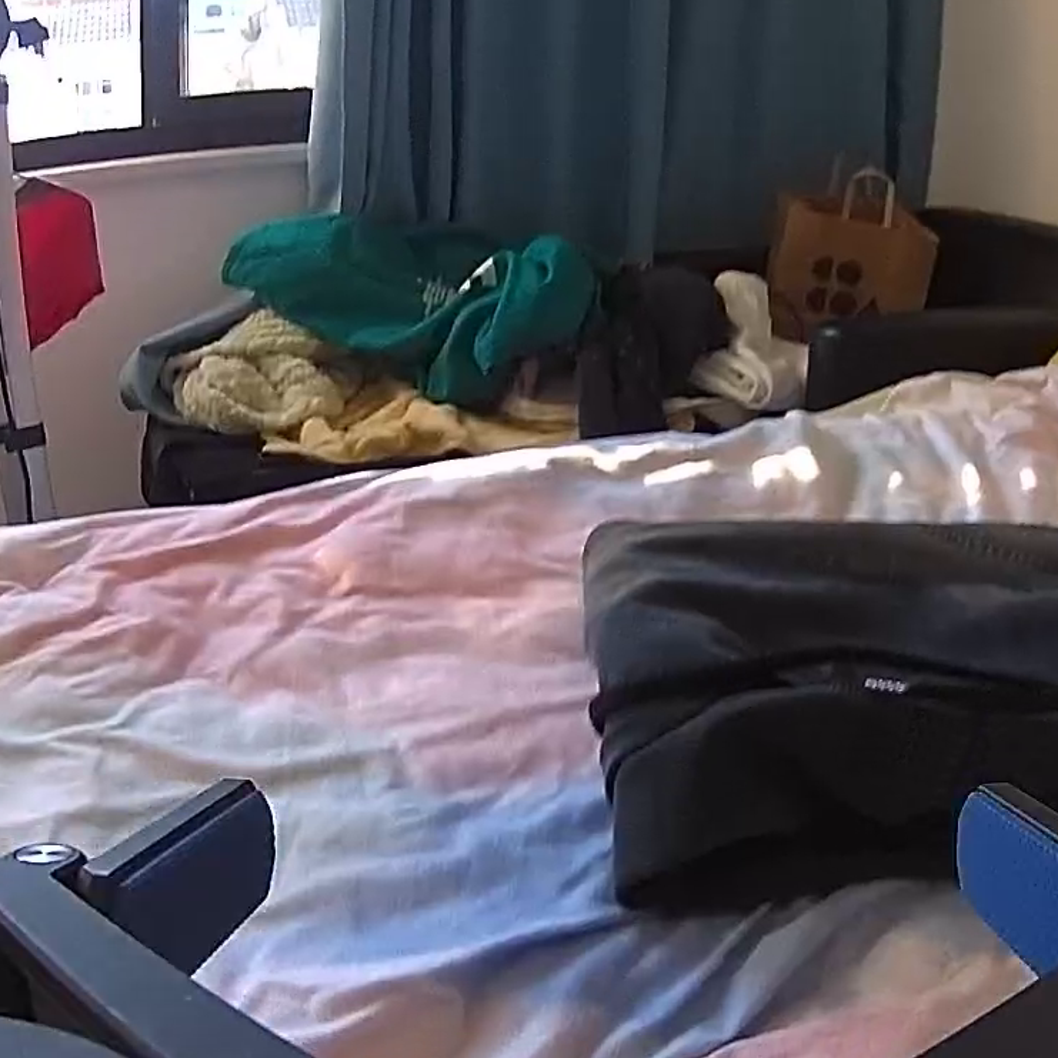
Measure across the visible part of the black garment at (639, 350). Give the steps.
Real span ≈ 22.6 cm
Edges: (577, 353), (724, 346)
Span in pixels = sqrt((724 - 577)^2 + (353 - 346)^2) = 147 px
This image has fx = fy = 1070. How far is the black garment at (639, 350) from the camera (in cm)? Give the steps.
Depth = focal length * real span / span in pixels = 1070 * 22.6 / 147 = 164.5 cm
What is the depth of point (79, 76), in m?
1.66
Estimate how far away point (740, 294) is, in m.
1.68
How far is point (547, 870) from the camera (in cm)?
43.2
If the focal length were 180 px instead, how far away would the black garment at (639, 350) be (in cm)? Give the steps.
Depth = focal length * real span / span in pixels = 180 * 22.6 / 147 = 27.7 cm
